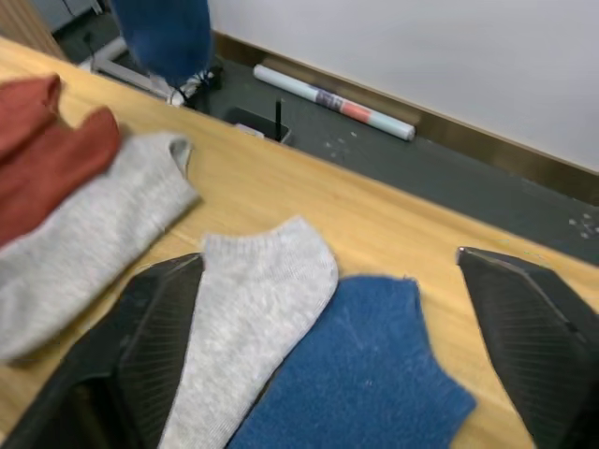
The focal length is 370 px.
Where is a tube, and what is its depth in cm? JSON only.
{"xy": [332, 99], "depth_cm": 118.0}
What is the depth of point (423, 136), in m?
1.159
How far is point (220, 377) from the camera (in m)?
0.187
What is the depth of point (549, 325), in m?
0.066
